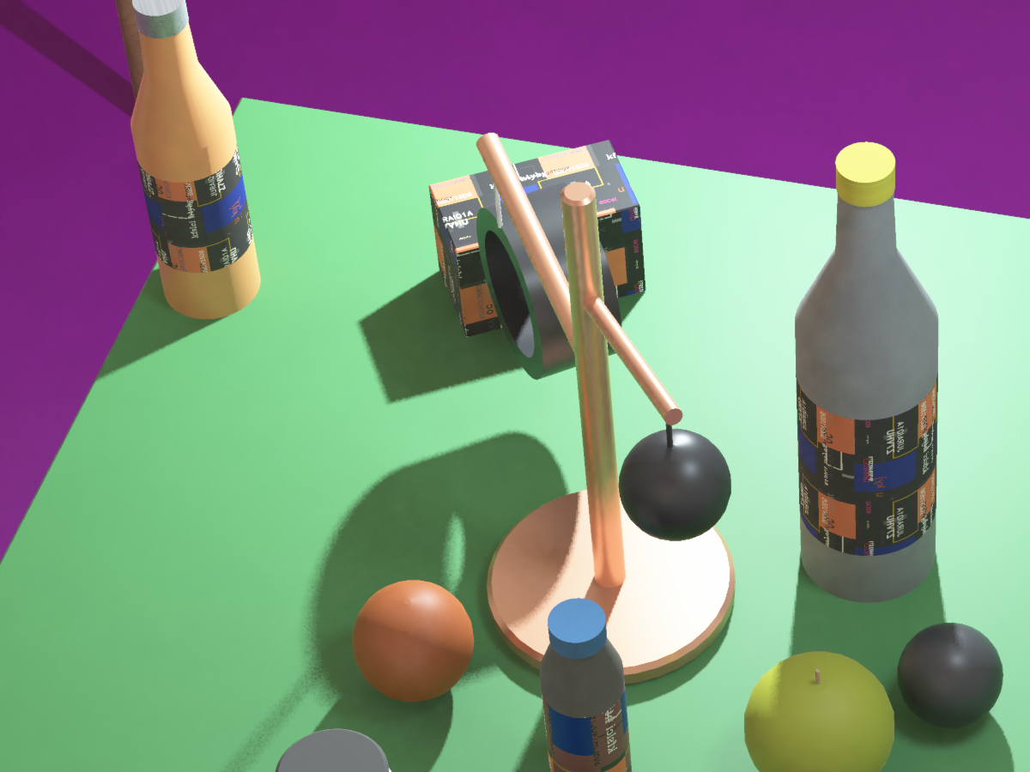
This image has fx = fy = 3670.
Which is farther from the spot the photo was taken from, the bottle at (190, 171) or the spot at (91, 132)? The spot at (91, 132).
What's the z-distance of the ball at (413, 641) from the camera? Roughly is fine. Around 2.0m.
Judging by depth only, is the spot at (236, 110) nearer to the viewer than the spot at (582, 624)? (yes/no) No.
How far do you reckon the ball at (413, 641) is from the bottle at (190, 171)? Roughly is fine. Around 0.3m.
Give the depth of the spot at (786, 732) relative to the camera. Roughly is fine. Around 1.9m.
What depth would a depth sensor at the camera report for the spot at (883, 325)? Roughly is fine. Around 1.9m.
how far away is the spot at (334, 557) from the camera in this shot
Roughly is fine. Around 2.1m.
how far away is the spot at (393, 624) from the camera in this shot
Roughly is fine. Around 2.0m.
